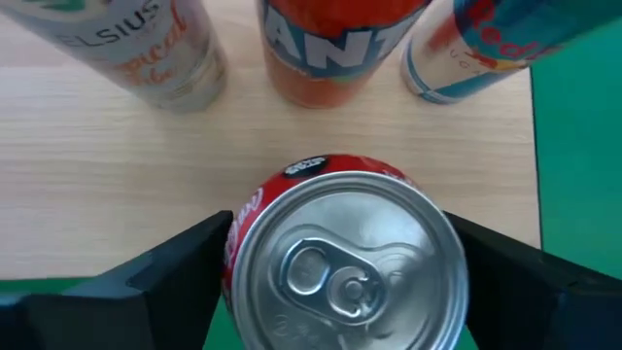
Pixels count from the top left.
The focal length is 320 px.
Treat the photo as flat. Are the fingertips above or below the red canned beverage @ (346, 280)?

above

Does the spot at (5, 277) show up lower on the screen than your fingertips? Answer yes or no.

yes

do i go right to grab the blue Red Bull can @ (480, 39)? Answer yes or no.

yes

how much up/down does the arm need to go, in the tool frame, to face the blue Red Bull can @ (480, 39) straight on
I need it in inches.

up: 2.5 inches

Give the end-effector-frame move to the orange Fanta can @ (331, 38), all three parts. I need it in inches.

left: 0.1 inches, up: 2.4 inches, forward: 0.4 inches

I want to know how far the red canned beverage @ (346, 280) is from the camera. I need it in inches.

about 3.2 inches

